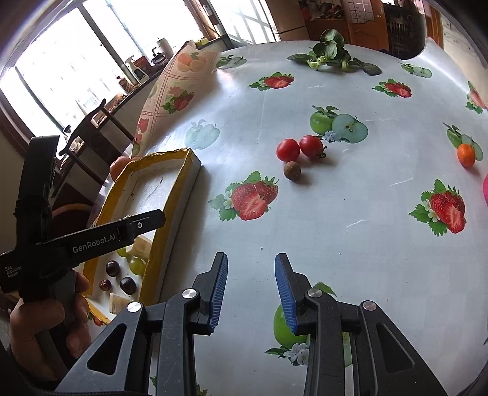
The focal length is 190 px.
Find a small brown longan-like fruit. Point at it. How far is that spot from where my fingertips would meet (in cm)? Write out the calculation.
Where the fingertips would meet: pixel (250, 261), depth ~ 12.9 cm
Small brown longan-like fruit: pixel (292, 171), depth ~ 21.4 cm
Forward = object depth - fingertip depth = 21.4 - 12.9 = 8.5 cm
Right of the fingertips ~ 5.0 cm
Down from the fingertips ~ -8.2 cm
Total distance = sqrt(forward**2 + right**2 + down**2) = sqrt(8.5**2 + 5.0**2 + (-8.2)**2) = 12.8 cm
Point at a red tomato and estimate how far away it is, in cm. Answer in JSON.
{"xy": [288, 149], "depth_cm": 22.8}
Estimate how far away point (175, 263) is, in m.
0.223
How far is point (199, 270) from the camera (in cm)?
20.7
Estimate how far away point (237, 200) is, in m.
0.242
